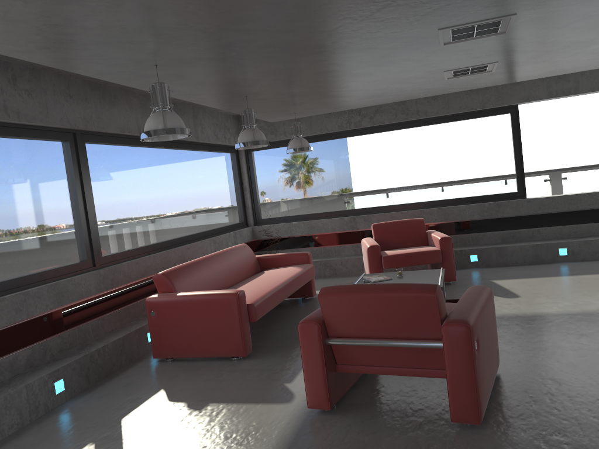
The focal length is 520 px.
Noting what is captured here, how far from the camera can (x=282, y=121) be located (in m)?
9.18

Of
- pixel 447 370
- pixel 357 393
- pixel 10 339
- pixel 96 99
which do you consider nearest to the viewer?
pixel 447 370

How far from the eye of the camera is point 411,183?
8.84m

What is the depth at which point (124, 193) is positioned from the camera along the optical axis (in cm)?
625

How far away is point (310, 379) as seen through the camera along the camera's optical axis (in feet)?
11.7

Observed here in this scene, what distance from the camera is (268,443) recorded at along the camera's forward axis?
326 cm

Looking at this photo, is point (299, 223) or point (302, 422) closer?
point (302, 422)

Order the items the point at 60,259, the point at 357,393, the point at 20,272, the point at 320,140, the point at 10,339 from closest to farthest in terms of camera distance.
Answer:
the point at 357,393, the point at 10,339, the point at 20,272, the point at 60,259, the point at 320,140

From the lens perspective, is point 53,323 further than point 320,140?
No

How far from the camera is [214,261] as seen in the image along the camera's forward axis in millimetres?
6293

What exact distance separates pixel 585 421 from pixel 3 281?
450 cm

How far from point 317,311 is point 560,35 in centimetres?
333

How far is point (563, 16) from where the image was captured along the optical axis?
4.01 m

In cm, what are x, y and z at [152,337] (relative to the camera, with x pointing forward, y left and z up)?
(520, 147, -113)

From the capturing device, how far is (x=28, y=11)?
105 inches

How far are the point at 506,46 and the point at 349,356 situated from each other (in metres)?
3.26

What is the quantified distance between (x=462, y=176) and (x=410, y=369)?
580cm

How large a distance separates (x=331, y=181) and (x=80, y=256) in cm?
489

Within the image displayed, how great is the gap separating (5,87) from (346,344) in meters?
3.67

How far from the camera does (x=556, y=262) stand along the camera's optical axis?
7778 mm

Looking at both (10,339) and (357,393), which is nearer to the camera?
(357,393)

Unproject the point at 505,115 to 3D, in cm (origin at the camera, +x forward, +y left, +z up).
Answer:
(830, -330, 175)

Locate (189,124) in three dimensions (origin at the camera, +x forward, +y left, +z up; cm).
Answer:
(767, 162, 147)
